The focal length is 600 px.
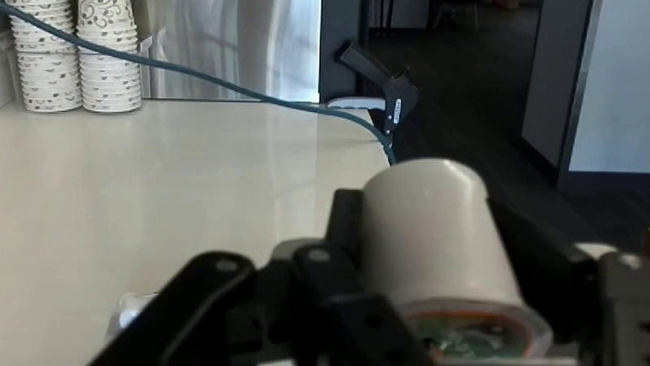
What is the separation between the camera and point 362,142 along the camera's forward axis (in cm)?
86.0

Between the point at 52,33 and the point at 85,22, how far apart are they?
0.094 m

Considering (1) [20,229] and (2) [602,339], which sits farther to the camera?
(1) [20,229]

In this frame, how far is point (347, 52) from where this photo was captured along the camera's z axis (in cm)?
99.5

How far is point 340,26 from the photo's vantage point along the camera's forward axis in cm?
100.5

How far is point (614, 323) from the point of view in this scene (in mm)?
98

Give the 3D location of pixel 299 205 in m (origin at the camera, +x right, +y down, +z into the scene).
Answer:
(-0.029, 0.024, 0.656)

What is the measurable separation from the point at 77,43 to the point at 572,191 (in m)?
2.320

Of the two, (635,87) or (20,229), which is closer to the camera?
(20,229)

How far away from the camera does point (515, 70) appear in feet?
15.418

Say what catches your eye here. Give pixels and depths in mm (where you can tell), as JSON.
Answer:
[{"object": "green cable", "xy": [170, 66]}, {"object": "white coffee pod", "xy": [434, 234], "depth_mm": 143}]

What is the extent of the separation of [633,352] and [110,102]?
93.1 cm

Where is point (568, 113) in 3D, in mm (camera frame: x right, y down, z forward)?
(1040, -297, 2598)

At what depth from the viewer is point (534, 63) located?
2972 millimetres

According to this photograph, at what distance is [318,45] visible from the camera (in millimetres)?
1003

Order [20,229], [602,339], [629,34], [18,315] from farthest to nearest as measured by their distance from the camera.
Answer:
[629,34]
[20,229]
[18,315]
[602,339]

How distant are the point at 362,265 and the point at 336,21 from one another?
0.901m

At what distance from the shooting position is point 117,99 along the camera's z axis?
3.045 ft
